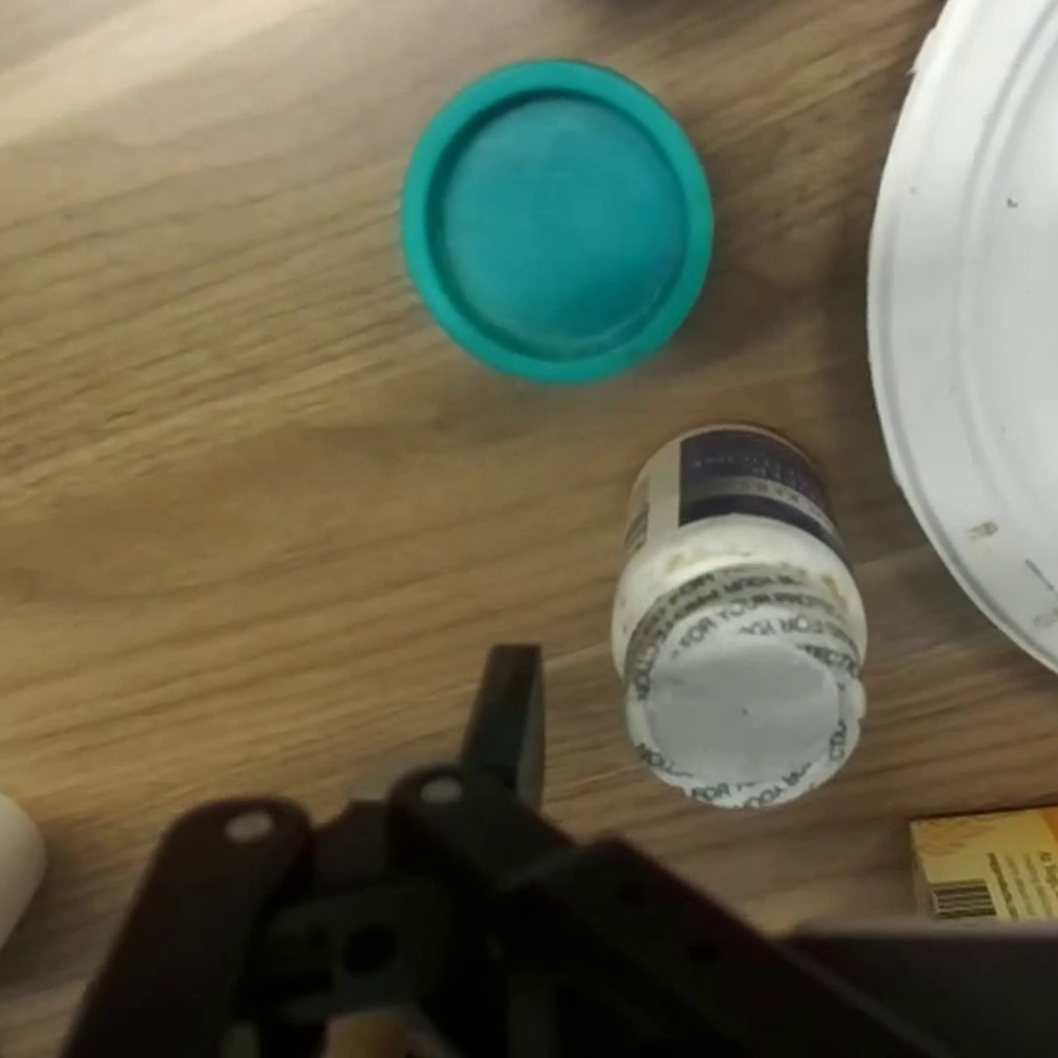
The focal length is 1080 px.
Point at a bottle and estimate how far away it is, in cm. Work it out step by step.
Pixel: (741, 623)
Edges: (612, 640), (859, 594)
Span in the image = sqrt((859 - 612)^2 + (640 - 594)^2) = 251 px
Real span: about 4.3 cm
Depth = focal length * real span / span in the image = 1080 * 4.3 / 251 = 18.5 cm
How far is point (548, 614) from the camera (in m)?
0.266
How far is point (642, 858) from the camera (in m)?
0.097
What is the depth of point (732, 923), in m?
0.088
